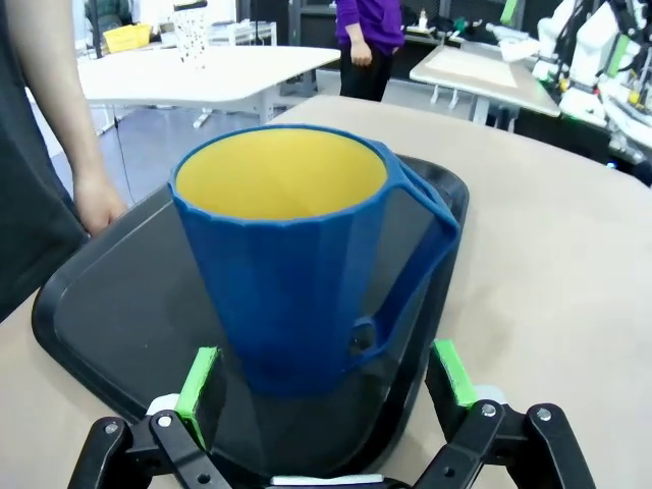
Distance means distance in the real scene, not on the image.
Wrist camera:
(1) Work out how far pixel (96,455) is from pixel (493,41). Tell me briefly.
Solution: About 4.00 m.
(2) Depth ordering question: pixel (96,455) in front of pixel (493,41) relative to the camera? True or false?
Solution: true
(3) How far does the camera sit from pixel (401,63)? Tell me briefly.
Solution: Estimated at 3.54 m.
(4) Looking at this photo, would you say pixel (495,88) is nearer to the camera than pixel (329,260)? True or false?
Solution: false
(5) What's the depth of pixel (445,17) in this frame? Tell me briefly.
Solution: 3.20 m, roughly.
